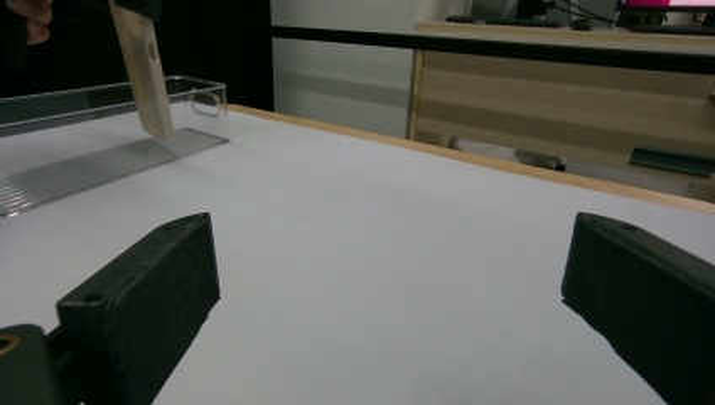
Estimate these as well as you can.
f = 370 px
- the case @ (142,71) range from camera: 0.39 meters
- camera depth of the tray @ (102,159): 0.37 meters
- camera-to-point (653,247) distance: 0.08 meters
- point (260,220) depth value: 0.32 meters
